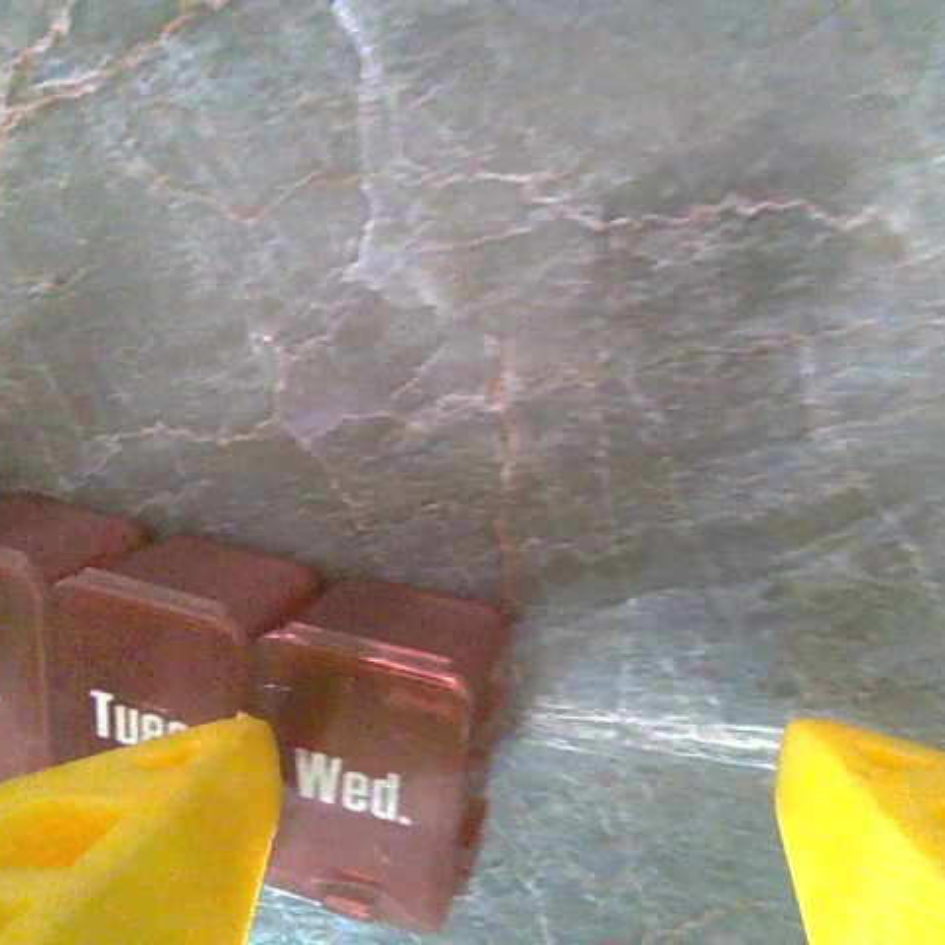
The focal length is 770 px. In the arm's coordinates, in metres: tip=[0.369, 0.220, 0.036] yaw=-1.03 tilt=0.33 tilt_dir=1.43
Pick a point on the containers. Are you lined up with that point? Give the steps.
Containers: pixel (361, 731)
Where the gripper would land: (558, 684)
Error right in the picture ≈ -0.019 m
Error up in the picture ≈ 0.004 m
Picture right, in the arm's axes = (cos(yaw), sin(yaw)) = (cos(-1.03), sin(-1.03)) = (0.515, -0.857)
Picture up, in the arm's axes = (-sin(yaw), cos(yaw)) = (0.857, 0.515)
Move = error right × picture right + error up × picture up = -0.019 × (0.515, -0.857) + 0.004 × (0.857, 0.515) = (-0.006, 0.018) m
Target = tip + move = (0.369, 0.220) + (-0.006, 0.018) = (0.363, 0.238) m
Length of the move = √((-0.006)² + 0.018²) = 0.019 m
Lined up (within 0.02 m)? 0.019 < 0.02, so yes
